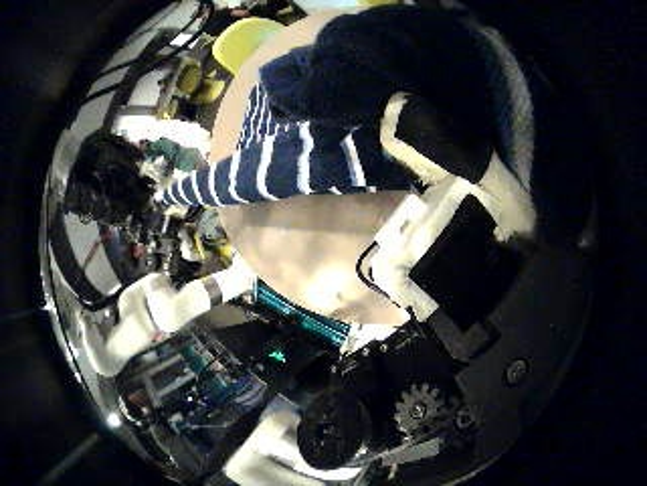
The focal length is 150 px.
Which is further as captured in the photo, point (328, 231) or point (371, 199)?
point (328, 231)

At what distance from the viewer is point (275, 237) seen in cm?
33.1

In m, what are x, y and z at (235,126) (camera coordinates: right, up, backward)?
(-0.242, 0.327, -0.342)

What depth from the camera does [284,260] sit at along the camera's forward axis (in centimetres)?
33.1

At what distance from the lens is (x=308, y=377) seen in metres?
0.322

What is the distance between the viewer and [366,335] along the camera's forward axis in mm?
323

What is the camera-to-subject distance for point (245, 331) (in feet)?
1.406

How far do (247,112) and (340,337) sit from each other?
0.662 meters

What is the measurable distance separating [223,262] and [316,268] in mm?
1811

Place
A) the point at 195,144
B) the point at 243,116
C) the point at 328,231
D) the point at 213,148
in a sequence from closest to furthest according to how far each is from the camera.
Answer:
the point at 328,231 → the point at 243,116 → the point at 213,148 → the point at 195,144

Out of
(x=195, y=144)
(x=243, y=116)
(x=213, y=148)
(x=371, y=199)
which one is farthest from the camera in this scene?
(x=195, y=144)

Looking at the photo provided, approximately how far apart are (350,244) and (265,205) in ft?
0.677

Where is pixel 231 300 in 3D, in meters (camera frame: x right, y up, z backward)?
(-0.309, -0.217, -0.471)

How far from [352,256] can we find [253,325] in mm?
465

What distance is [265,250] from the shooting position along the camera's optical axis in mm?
353

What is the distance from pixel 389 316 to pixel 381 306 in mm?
26

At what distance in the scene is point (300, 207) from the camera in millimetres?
288

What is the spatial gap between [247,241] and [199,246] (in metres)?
1.306

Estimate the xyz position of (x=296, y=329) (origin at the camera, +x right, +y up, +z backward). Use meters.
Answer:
(-0.072, -0.285, -0.439)

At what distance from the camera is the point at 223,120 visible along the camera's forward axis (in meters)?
0.368

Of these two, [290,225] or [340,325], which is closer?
[290,225]

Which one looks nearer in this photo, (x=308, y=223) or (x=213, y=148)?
(x=308, y=223)

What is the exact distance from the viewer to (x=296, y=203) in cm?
29.1
